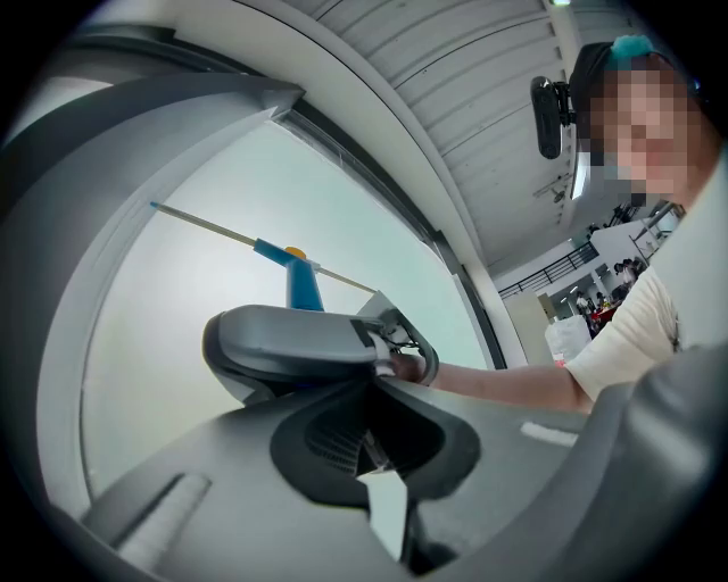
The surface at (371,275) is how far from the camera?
38 cm.
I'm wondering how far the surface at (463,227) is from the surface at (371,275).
181 cm.
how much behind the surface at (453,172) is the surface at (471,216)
52 cm.
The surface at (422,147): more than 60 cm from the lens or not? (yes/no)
Yes.
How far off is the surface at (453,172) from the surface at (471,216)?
74 cm.
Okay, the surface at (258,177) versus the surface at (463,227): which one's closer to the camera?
The surface at (258,177).
